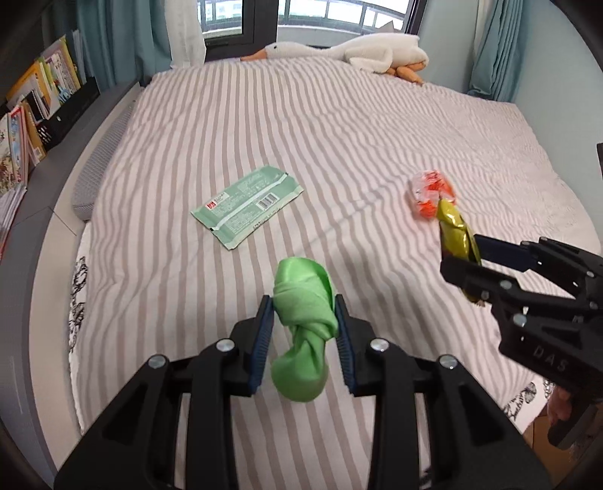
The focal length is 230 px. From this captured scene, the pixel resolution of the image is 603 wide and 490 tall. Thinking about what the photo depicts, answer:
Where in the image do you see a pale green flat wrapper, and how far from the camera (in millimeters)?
(246, 205), 307 millimeters

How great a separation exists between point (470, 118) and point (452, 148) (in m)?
0.395

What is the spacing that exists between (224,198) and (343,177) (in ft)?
0.637

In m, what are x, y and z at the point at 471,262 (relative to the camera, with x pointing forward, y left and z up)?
(0.108, -0.097, -0.010)

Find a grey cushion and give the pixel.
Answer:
(96, 173)

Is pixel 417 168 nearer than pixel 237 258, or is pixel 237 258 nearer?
pixel 237 258

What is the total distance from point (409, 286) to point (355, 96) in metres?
0.544

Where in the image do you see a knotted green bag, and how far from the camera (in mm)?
[303,331], 102 mm

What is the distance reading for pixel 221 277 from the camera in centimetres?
25.2

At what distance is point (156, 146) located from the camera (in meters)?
0.331

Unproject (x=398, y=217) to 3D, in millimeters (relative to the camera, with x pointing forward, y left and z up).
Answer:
(344, -152, 43)

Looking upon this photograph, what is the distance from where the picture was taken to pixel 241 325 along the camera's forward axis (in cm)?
9.7

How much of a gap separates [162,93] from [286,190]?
468 millimetres

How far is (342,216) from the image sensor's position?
0.321m

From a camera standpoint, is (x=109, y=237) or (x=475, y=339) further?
(x=109, y=237)

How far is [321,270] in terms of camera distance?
0.125m

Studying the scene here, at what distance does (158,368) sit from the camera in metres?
0.061

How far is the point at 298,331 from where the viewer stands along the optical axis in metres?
0.103

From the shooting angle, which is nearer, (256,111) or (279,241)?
(279,241)

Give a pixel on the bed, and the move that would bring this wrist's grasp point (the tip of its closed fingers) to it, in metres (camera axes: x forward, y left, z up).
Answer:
(339,131), offset (0.316, -0.078, 0.274)

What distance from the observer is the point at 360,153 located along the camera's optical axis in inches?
16.30
